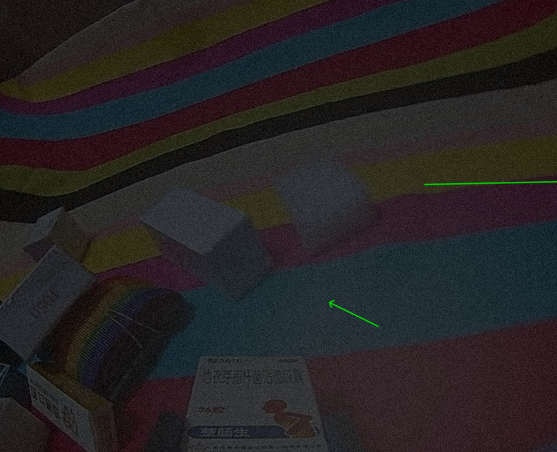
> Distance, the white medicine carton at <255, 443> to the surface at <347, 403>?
About 7.9 cm.
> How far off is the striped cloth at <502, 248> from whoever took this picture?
About 20.3 cm.
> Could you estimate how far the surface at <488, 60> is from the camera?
About 35.3 cm.
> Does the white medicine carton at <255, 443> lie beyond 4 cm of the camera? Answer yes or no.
Yes.
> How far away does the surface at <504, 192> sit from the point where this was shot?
About 23.2 cm.
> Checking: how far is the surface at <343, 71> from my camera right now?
About 42.5 cm.
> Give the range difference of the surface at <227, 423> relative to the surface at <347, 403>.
About -5.9 cm.
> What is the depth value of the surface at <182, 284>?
About 26.3 cm.
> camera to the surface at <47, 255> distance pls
About 21.5 cm.
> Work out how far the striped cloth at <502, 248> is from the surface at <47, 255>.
About 24.6 cm.
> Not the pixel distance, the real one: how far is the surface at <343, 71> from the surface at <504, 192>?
About 24.6 cm.
